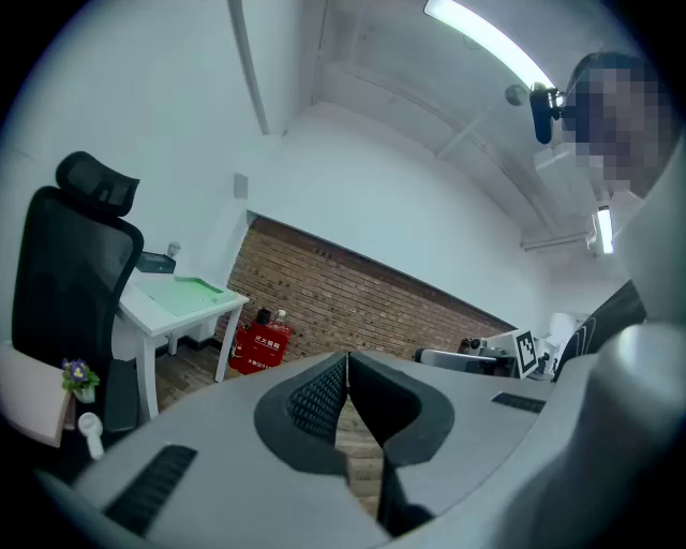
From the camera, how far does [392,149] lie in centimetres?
152.9

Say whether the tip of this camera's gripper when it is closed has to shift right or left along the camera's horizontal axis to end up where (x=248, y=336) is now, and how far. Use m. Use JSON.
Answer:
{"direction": "left", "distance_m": 0.824}

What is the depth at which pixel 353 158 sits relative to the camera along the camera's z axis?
145.1cm

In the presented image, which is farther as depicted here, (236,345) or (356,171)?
(356,171)

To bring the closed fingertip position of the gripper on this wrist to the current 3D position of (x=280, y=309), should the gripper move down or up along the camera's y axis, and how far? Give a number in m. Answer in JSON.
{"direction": "down", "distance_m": 0.291}

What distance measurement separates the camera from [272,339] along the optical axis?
124.4 centimetres

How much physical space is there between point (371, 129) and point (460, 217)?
1.488m

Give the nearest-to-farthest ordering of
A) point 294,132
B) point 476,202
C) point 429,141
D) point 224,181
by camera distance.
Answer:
point 224,181, point 294,132, point 429,141, point 476,202

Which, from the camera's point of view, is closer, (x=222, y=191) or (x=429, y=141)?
(x=222, y=191)

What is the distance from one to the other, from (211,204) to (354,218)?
121.4cm

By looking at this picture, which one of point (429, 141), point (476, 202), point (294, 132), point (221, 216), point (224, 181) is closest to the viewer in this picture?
point (224, 181)

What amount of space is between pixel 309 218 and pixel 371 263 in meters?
0.738

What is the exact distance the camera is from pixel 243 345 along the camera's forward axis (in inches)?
47.69

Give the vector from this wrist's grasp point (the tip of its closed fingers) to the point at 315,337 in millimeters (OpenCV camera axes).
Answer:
(-279, 574, 1391)

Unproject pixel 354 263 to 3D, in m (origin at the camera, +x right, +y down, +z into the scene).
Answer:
(0.106, -0.097, 1.577)

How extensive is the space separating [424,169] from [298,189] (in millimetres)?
1457

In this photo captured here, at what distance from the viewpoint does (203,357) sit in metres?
1.104

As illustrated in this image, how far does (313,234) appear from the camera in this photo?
1.390 metres

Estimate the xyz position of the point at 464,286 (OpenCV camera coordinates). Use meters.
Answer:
(1.439, 0.164, 1.655)

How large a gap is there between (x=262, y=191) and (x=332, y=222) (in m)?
0.727

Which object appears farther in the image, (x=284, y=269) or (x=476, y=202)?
(x=476, y=202)

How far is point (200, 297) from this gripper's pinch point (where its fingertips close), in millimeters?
913

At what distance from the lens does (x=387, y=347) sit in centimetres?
162.3

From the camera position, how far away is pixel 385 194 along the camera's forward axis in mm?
1499

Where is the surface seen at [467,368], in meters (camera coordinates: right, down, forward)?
(0.142, 0.109, 0.142)

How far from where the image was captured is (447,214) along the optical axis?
1.624m

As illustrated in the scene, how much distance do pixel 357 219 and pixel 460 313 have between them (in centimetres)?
175.9
